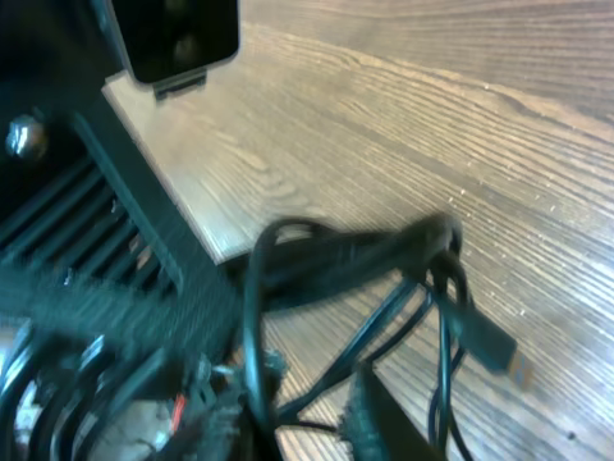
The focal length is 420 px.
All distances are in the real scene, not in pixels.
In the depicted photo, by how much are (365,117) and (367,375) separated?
0.36 m

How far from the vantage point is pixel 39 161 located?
9.3cm

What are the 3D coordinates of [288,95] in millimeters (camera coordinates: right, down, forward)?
(-23, -170, 521)

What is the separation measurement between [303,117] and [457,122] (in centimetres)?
20.1

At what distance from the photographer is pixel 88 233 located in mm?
92

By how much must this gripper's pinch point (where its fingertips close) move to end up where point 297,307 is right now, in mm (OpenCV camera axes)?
(-4, -15, 11)

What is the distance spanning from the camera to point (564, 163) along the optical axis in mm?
265

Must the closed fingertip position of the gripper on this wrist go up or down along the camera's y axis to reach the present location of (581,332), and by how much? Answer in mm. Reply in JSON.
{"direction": "down", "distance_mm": 24}

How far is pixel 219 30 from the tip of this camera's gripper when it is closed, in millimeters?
122

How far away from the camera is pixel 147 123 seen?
2.834ft

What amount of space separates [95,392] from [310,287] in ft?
0.18

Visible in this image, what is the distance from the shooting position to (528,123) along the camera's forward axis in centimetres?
29.0

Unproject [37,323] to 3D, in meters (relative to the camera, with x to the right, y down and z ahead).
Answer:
(-0.054, 0.019, 0.084)

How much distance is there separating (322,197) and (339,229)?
46mm

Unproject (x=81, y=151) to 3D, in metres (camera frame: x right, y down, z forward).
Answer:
(-0.053, -0.019, 0.098)

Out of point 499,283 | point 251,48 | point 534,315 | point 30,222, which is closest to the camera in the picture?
point 30,222

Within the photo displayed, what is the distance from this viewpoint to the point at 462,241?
0.979ft

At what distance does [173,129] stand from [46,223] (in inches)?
28.12

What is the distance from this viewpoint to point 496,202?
0.950 feet

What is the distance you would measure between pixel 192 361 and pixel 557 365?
22.7cm

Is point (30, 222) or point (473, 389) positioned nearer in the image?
point (30, 222)

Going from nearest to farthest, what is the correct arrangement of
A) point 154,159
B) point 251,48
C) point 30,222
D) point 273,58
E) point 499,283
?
point 30,222 < point 499,283 < point 273,58 < point 251,48 < point 154,159

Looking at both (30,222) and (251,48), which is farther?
(251,48)

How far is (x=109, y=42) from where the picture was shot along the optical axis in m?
0.13

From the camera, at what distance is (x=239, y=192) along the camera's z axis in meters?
0.53

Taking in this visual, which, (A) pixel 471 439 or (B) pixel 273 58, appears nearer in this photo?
(A) pixel 471 439

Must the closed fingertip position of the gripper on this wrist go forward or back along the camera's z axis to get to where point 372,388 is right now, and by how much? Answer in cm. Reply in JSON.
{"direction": "back", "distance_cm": 2.0}
